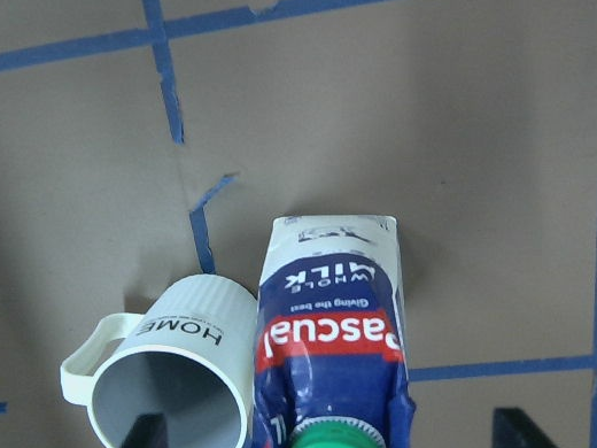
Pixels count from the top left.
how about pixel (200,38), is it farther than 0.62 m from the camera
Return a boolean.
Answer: False
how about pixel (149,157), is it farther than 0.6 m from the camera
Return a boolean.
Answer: False
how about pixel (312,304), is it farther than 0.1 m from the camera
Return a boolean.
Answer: True
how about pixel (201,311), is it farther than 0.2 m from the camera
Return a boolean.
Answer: True
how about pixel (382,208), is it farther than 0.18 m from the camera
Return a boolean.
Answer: True
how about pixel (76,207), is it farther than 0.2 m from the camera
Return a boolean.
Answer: True
